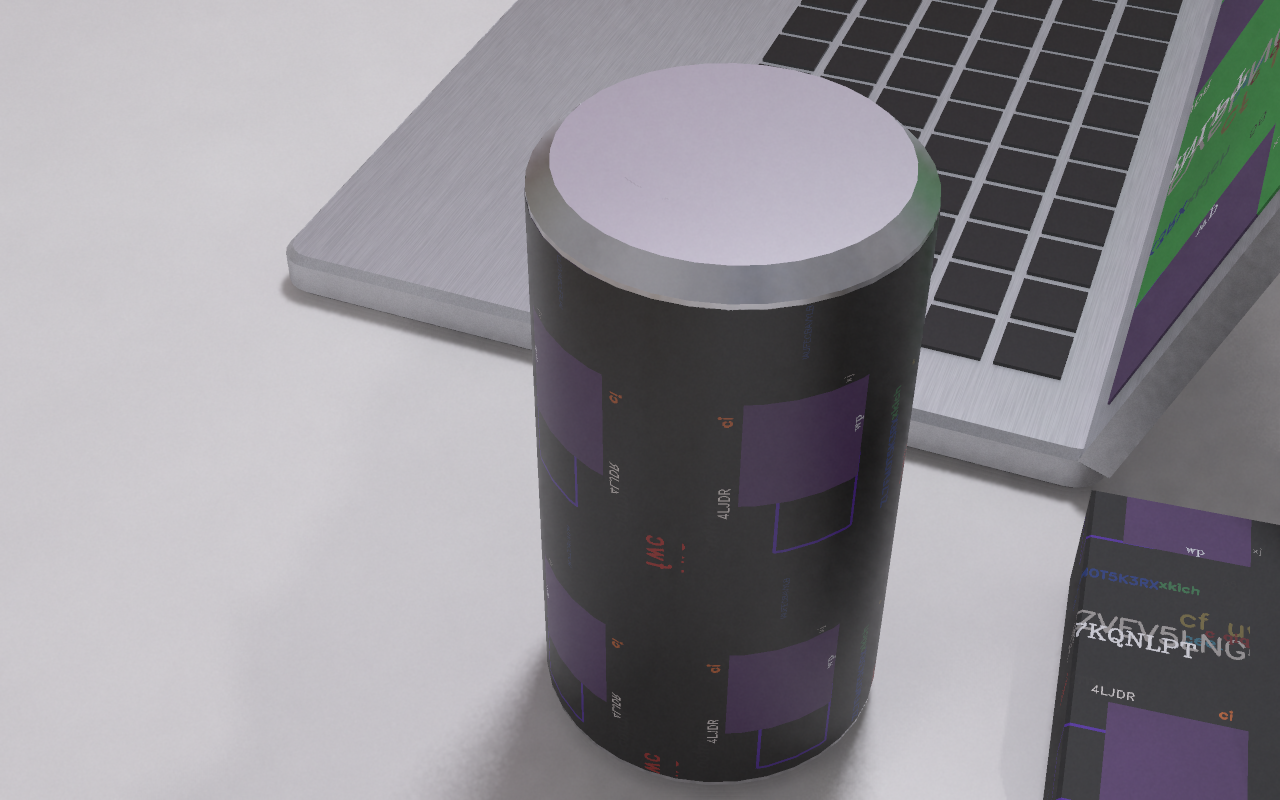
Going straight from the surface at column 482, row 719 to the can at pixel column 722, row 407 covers 109 millimeters.
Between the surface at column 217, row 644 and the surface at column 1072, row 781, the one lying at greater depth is the surface at column 217, row 644.
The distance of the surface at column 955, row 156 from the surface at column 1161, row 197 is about 56 millimeters.
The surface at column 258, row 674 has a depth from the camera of 347 millimeters.
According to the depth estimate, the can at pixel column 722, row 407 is 260 millimeters from the camera.
